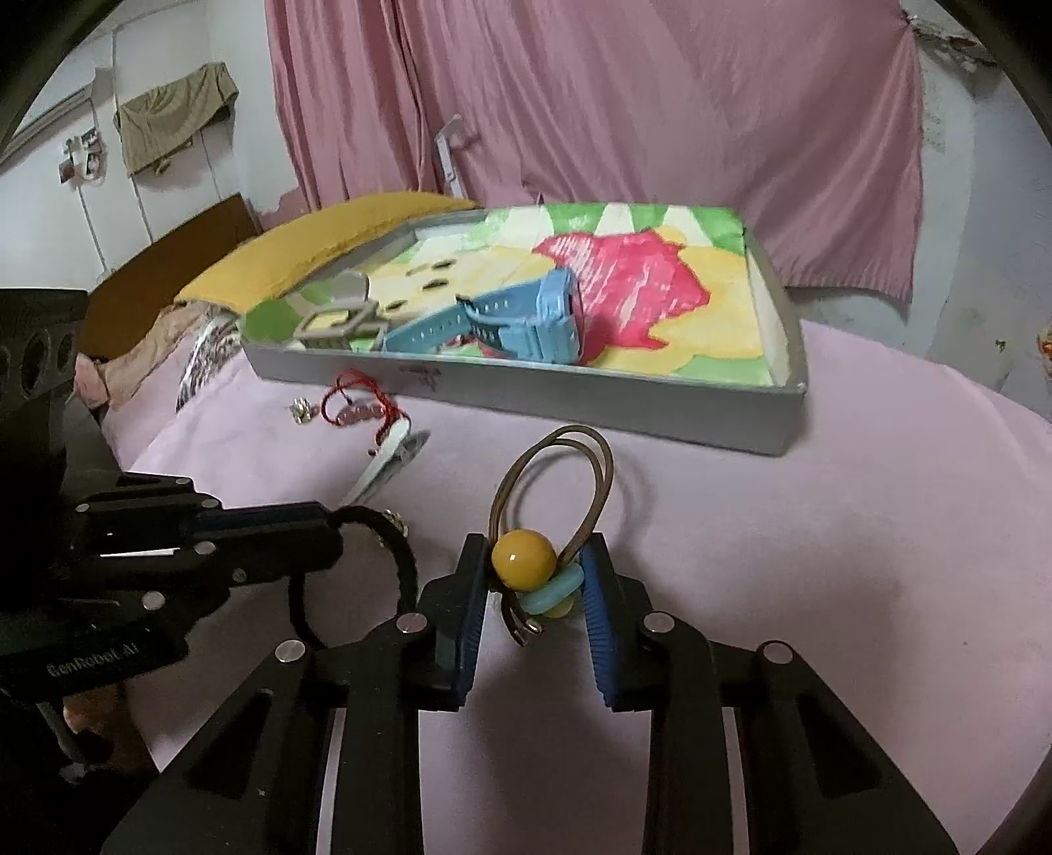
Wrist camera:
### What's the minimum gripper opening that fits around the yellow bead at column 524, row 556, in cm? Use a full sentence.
The real-world width of the yellow bead at column 524, row 556 is close to 1.8 centimetres.

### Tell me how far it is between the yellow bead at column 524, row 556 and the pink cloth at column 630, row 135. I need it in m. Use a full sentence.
In the real scene, the yellow bead at column 524, row 556 and the pink cloth at column 630, row 135 are separated by 1.261 metres, point to point.

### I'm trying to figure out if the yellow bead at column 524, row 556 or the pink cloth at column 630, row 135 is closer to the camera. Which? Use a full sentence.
The yellow bead at column 524, row 556 and the pink cloth at column 630, row 135 differ in depth, and the closer of them is the yellow bead.

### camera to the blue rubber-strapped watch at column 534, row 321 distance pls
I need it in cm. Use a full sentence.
The blue rubber-strapped watch at column 534, row 321 is at a depth of 17.8 centimetres.

